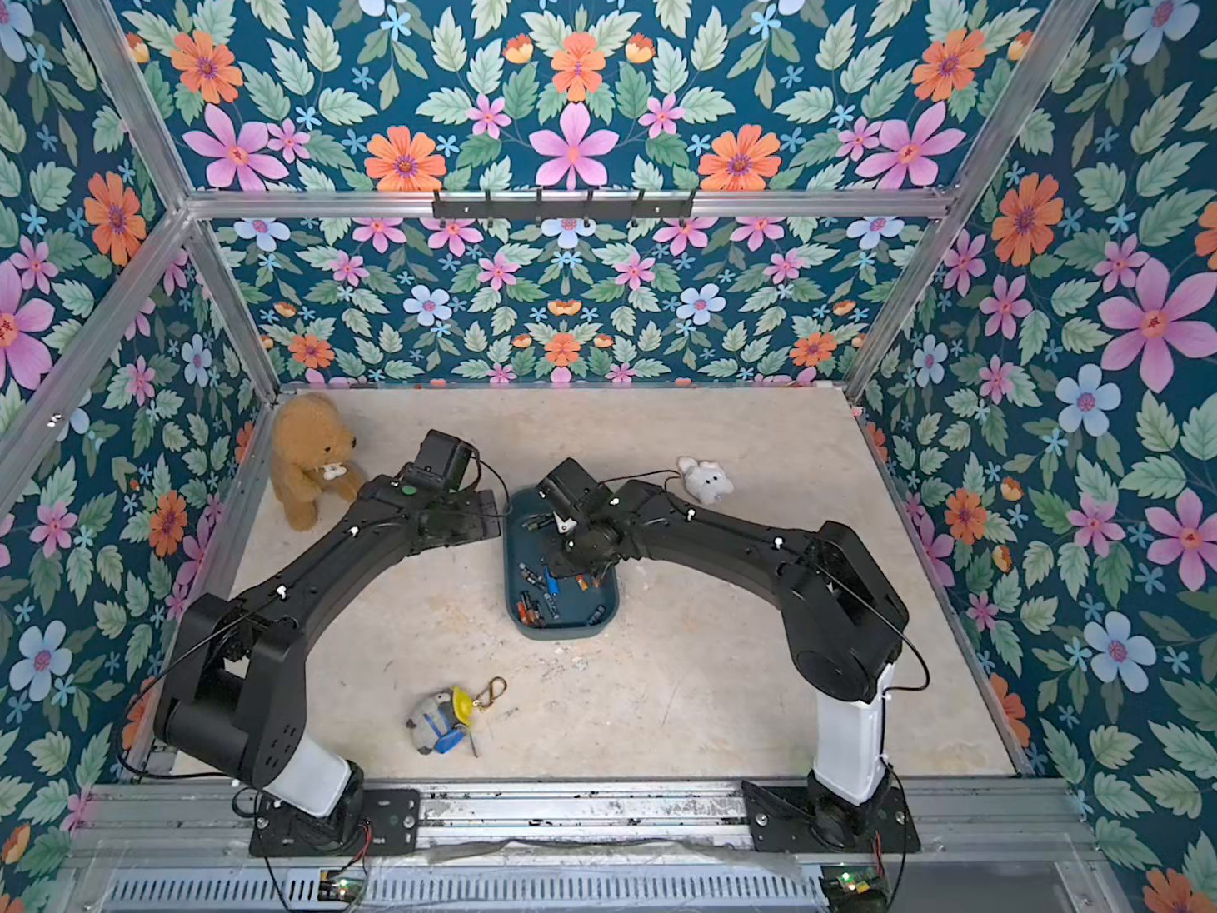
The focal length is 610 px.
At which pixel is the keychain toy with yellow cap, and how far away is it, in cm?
(440, 720), 79.1 cm
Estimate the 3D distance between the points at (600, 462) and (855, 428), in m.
0.508
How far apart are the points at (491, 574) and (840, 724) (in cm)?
53.0
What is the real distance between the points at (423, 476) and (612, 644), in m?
0.408
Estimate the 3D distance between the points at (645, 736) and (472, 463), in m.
0.439
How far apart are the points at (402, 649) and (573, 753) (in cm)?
28.3
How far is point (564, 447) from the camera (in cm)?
113.8
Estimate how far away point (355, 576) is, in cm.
66.4
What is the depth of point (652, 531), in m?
0.633
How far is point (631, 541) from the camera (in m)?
0.659
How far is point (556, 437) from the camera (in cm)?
115.8
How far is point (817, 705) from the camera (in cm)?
59.3
